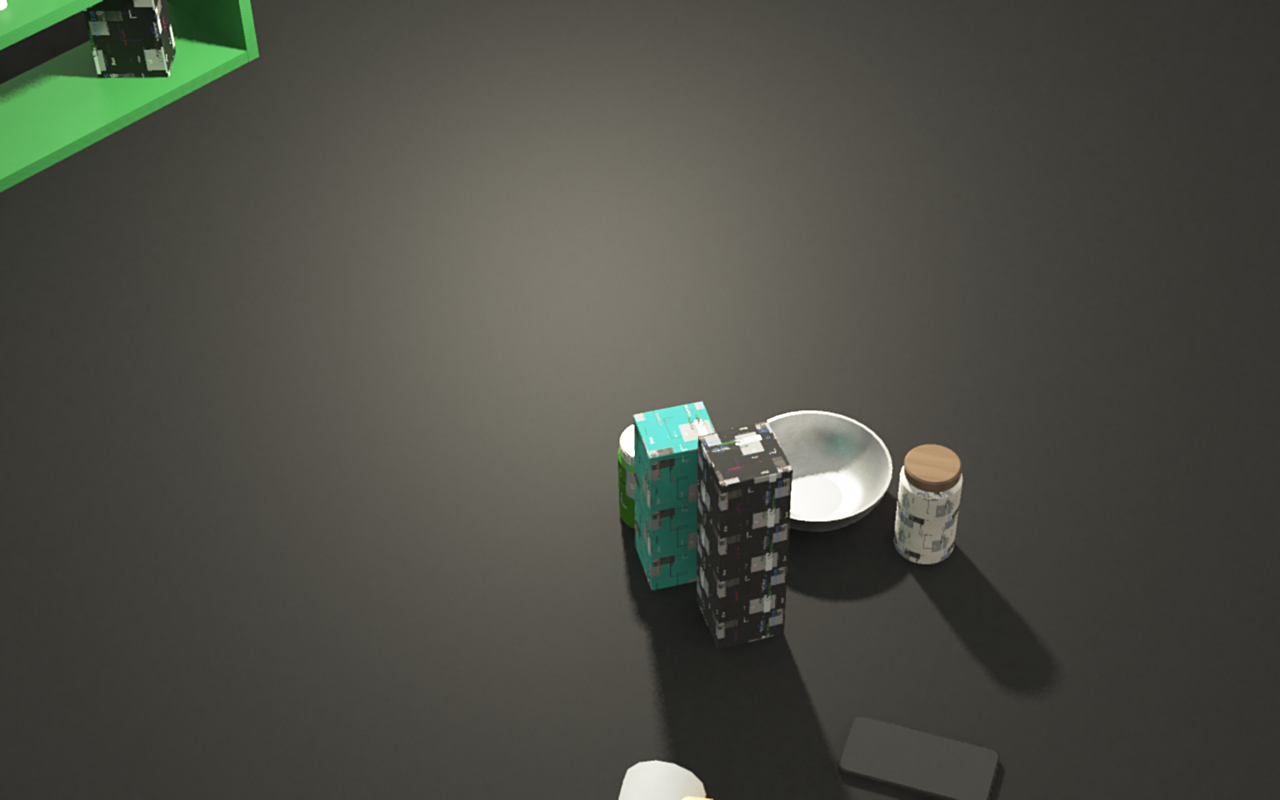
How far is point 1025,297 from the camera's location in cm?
246.5

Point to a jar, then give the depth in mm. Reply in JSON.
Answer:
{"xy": [928, 504], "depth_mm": 2090}

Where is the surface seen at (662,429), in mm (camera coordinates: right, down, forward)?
(22, 29, 2033)

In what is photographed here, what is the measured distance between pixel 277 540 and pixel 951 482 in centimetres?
70.5

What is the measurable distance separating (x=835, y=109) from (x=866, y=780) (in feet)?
3.555

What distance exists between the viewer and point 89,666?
2.072 meters

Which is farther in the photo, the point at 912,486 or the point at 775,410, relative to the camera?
the point at 775,410

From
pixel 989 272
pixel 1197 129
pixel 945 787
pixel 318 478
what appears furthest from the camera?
pixel 1197 129

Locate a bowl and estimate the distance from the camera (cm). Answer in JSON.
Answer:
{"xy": [831, 468], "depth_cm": 225.3}

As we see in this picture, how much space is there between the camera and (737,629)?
2066 mm

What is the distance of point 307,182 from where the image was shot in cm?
264.5

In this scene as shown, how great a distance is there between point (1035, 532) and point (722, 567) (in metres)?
0.389

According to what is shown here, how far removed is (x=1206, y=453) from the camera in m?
2.272

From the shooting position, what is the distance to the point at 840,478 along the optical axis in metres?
2.243

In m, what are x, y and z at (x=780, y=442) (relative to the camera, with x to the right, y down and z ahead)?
(0.152, 0.046, 2.255)

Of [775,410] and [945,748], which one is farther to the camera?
[775,410]

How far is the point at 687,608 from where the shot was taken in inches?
83.40

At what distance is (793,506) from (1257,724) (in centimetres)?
52.0

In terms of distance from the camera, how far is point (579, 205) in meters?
2.604
